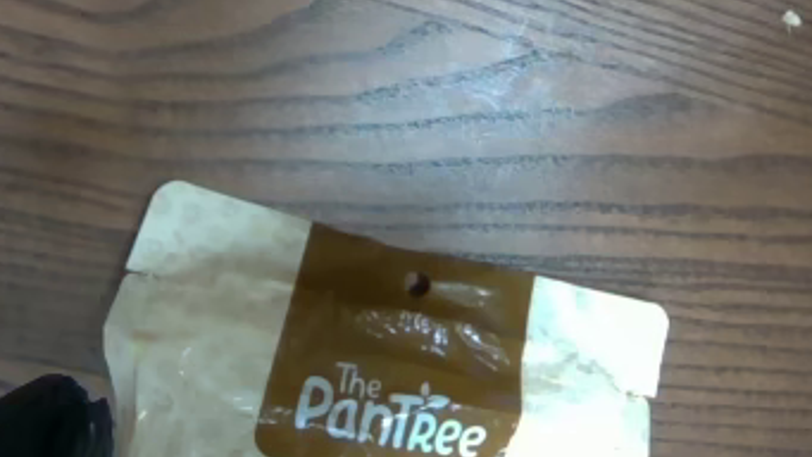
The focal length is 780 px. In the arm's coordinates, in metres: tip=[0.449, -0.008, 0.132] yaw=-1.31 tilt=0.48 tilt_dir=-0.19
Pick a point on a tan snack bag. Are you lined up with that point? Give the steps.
Tan snack bag: at (384, 396)
Going straight down, the gripper lands at: (359, 253)
Gap right in the picture ≈ 0.005 m
Gap up in the picture ≈ -0.035 m
Picture right, in the arm's axes = (cos(yaw), sin(yaw)) = (cos(-1.31), sin(-1.31)) = (0.258, -0.966)
Picture up, in the arm's axes = (-sin(yaw), cos(yaw)) = (0.966, 0.258)
Move = gap right × picture right + gap up × picture up = 0.005 × (0.258, -0.966) + (-0.035) × (0.966, 0.258) = (-0.033, -0.014) m
Target = tip + move = (0.449, -0.008) + (-0.033, -0.014) = (0.416, -0.022) m
Length of the move = √((-0.033)² + (-0.014)²) = 0.036 m
Lined up (within 0.02 m)? 0.036 ≥ 0.02, so no
